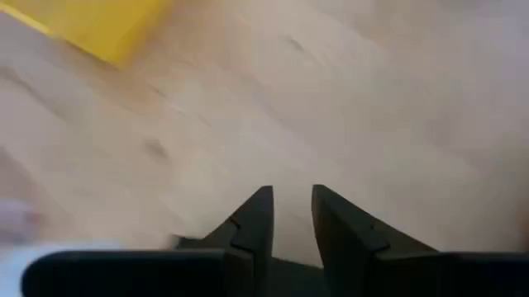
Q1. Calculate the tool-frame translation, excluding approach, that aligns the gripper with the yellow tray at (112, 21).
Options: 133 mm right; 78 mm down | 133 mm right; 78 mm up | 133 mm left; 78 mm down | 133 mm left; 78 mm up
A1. 133 mm left; 78 mm up

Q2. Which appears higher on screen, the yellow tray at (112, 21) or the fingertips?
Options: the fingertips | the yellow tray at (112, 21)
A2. the yellow tray at (112, 21)

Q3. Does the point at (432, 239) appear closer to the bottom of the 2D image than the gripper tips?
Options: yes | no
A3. yes

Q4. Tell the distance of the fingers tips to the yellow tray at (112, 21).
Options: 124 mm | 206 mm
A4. 206 mm

